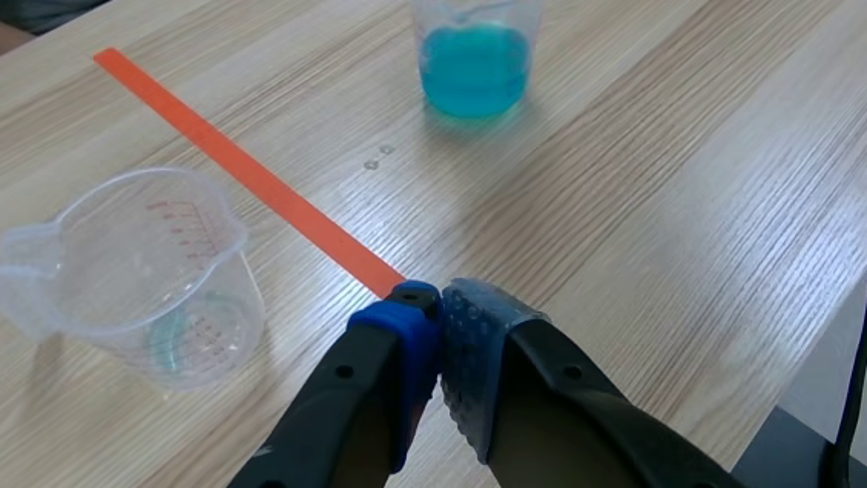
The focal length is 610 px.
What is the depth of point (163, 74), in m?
0.48
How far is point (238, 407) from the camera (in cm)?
31.9
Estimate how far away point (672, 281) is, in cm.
34.9
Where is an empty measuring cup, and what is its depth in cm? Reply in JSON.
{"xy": [141, 280], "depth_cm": 34.0}
